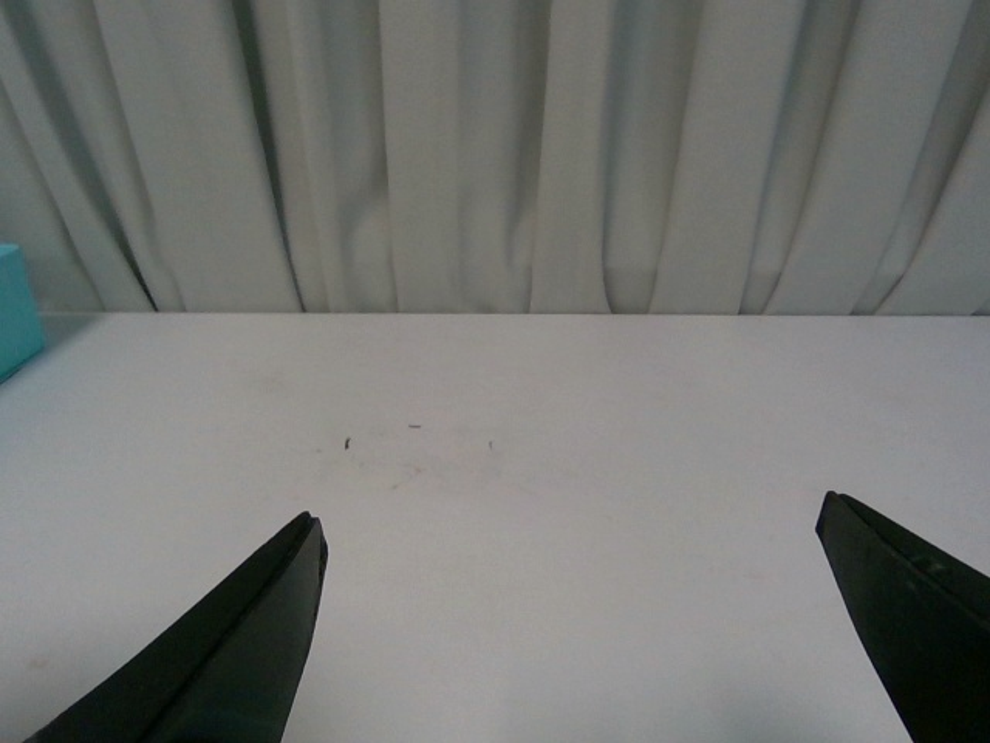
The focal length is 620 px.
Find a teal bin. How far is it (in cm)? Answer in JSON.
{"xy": [22, 339], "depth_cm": 58.8}
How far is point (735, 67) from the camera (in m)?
0.518
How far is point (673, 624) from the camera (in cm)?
37.8
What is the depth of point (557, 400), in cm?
58.1
